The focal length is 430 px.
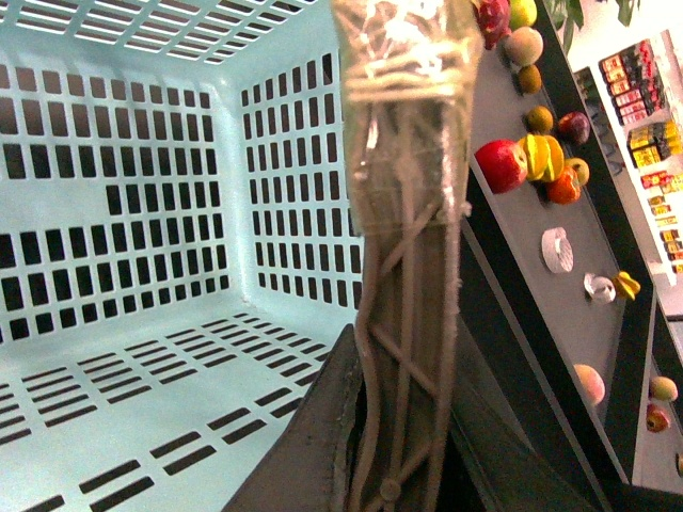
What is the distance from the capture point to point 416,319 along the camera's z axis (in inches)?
2.64

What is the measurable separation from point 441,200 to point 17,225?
29.6cm

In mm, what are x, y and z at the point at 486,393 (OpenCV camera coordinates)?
(233, 211, 682)

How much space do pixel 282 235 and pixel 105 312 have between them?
0.14m

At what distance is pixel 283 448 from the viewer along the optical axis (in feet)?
0.21

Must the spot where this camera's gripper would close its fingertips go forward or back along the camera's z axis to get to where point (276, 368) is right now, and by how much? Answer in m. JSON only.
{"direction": "forward", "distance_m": 0.181}

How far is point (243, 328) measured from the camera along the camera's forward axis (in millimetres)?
332

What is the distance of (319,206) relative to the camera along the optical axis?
313 mm

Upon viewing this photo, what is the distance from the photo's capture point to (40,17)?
0.762 ft

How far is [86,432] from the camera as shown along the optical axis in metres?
0.21

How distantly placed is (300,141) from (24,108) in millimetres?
174

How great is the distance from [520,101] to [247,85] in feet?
2.99

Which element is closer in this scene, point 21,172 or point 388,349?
point 388,349

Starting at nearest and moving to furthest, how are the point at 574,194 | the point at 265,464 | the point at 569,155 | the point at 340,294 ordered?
the point at 265,464
the point at 340,294
the point at 574,194
the point at 569,155

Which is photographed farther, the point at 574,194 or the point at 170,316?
the point at 574,194

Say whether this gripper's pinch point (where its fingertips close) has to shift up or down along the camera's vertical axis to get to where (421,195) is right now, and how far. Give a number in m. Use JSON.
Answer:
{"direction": "up", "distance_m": 0.029}

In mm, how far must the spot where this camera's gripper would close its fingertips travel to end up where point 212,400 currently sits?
176

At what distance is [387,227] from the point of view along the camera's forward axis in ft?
0.22

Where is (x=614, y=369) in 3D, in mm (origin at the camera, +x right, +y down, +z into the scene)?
(745, 295, 1153)

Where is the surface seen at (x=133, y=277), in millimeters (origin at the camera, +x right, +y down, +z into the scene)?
(-154, 12, 316)

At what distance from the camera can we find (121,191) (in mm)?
310

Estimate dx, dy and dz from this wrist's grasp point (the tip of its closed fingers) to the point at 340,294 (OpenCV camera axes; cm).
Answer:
(-1.1, 0.6, 20.9)

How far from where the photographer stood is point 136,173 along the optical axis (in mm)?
316

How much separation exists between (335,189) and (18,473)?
0.23 meters

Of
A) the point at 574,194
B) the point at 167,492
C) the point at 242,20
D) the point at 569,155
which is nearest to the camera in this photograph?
the point at 167,492

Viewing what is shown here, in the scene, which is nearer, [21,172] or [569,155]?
[21,172]

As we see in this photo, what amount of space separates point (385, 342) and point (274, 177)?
282 millimetres
